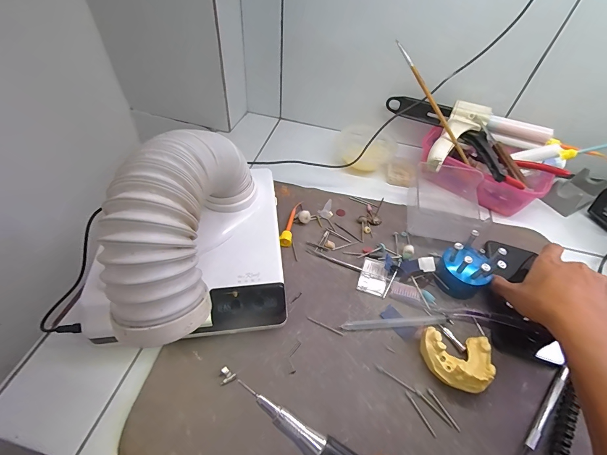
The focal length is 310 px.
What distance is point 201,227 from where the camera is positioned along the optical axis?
0.34m

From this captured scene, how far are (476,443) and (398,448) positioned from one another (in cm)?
7.7

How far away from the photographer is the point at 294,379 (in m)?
0.32

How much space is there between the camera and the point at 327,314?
14.32 inches

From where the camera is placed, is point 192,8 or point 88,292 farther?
point 192,8

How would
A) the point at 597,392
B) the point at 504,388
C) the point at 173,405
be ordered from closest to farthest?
the point at 597,392, the point at 173,405, the point at 504,388

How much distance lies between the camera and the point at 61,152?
0.29 metres

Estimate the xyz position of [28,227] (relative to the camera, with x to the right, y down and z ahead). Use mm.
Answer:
(-327, 0, 367)

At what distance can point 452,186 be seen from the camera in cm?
46.9

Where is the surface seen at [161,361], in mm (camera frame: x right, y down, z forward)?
(-143, 135, 312)

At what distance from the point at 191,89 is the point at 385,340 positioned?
53.9 centimetres

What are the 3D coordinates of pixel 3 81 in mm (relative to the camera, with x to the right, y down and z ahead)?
(-152, -74, 157)

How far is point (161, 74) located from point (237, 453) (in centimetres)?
53.1

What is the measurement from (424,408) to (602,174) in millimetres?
541

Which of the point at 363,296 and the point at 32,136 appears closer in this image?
the point at 32,136

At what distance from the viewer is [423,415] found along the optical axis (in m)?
0.30

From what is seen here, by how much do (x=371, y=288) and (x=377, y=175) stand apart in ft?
0.76

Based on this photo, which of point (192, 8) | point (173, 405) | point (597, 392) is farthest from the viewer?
point (192, 8)

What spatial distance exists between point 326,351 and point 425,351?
106mm

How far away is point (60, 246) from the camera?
1.394ft

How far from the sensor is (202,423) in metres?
0.29

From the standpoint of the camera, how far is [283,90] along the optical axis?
60.1cm
